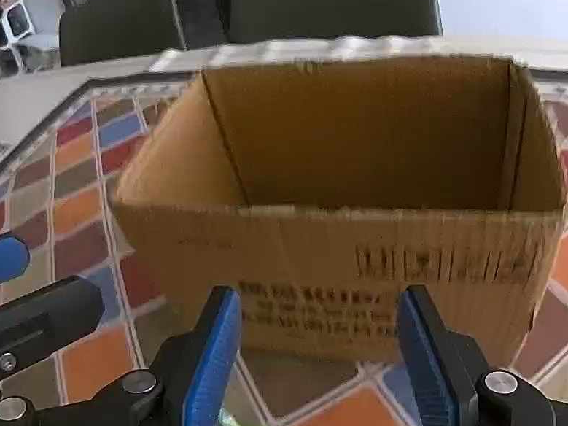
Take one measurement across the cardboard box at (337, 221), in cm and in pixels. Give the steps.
Actual size: about 19.6 cm
Edges: (333, 356), (343, 63)
Size in pixels = sqrt((343 - 333)^2 + (356 - 63)^2) = 293 px
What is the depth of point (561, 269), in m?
0.310
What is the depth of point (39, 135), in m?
0.661
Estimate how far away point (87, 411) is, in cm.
6.3
